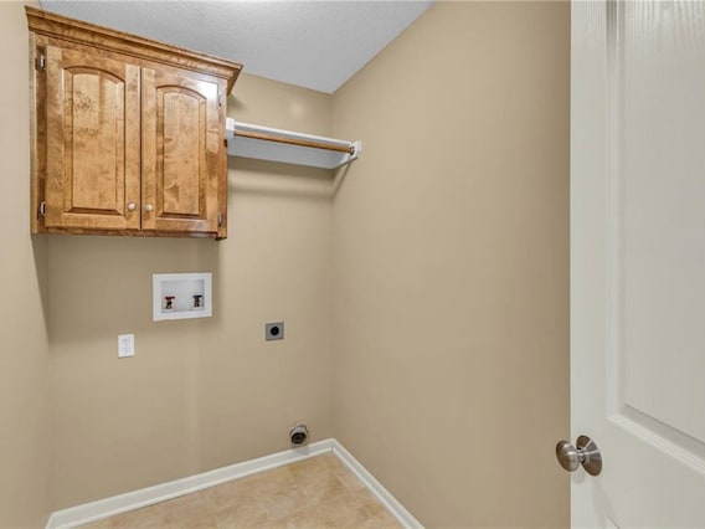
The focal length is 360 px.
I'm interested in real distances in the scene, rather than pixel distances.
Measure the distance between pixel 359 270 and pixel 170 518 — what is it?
170 cm

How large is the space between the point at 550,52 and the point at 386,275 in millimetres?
1219

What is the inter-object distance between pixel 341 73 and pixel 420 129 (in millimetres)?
857

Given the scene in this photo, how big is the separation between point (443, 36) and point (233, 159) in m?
1.37

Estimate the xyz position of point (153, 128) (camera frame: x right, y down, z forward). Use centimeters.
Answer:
(-96, -65, 175)

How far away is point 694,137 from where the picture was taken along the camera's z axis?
51 centimetres

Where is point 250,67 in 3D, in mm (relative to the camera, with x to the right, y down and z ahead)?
(-624, -1203, 2225)

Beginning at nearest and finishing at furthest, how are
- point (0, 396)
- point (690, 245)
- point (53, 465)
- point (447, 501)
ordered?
1. point (690, 245)
2. point (0, 396)
3. point (447, 501)
4. point (53, 465)

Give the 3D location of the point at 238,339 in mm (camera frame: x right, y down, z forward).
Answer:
(-723, 479, 2325)

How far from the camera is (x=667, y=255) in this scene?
552mm

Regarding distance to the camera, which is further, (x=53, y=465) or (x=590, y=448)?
(x=53, y=465)

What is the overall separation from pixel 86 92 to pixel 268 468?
231cm

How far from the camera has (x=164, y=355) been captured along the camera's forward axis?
2.13 metres

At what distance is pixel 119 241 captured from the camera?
202 centimetres

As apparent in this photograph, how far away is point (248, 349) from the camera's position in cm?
236

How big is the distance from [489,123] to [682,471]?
121 cm

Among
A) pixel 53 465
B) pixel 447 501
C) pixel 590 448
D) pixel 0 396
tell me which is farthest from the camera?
pixel 53 465

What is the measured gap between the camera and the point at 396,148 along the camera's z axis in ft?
6.28

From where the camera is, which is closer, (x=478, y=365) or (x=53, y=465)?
(x=478, y=365)

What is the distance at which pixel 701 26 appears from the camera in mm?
499

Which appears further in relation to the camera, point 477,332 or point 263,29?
point 263,29

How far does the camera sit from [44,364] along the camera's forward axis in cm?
176

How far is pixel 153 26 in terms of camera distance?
6.04 ft
